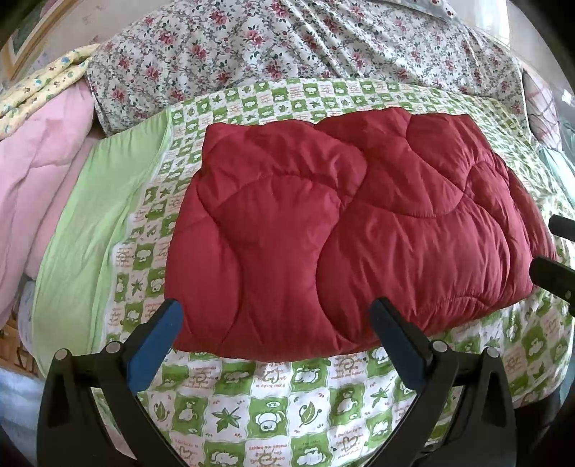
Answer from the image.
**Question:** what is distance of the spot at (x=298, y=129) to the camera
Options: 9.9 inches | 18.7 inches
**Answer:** 9.9 inches

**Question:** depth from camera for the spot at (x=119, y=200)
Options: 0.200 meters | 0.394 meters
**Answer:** 0.394 meters

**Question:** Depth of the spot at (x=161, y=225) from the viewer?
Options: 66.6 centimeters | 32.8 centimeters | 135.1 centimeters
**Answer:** 32.8 centimeters

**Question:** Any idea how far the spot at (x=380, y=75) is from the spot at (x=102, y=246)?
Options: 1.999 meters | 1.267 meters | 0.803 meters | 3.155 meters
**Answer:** 0.803 meters

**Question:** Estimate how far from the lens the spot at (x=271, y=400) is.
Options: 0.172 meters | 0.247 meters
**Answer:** 0.172 meters

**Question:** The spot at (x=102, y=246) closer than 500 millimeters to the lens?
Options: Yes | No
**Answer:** Yes

